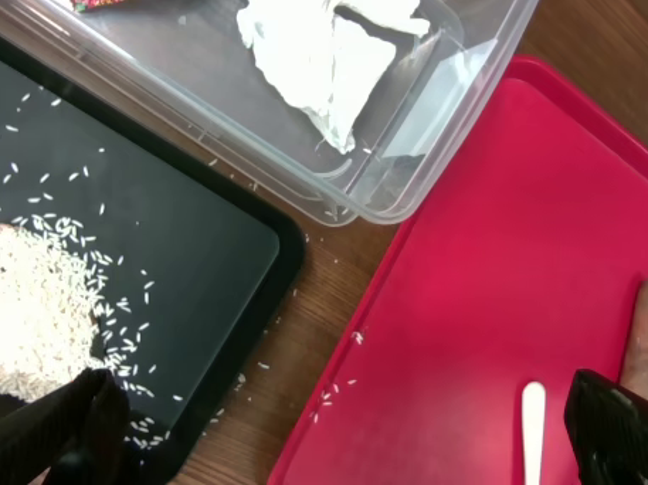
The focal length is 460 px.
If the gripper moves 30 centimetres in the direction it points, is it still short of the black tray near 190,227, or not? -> No
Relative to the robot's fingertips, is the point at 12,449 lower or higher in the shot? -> The point at 12,449 is lower in the shot.
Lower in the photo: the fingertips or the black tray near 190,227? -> The fingertips are lower in the photo.
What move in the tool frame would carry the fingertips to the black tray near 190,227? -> It's 10.2 centimetres left, 5.8 centimetres down and 19.9 centimetres forward.
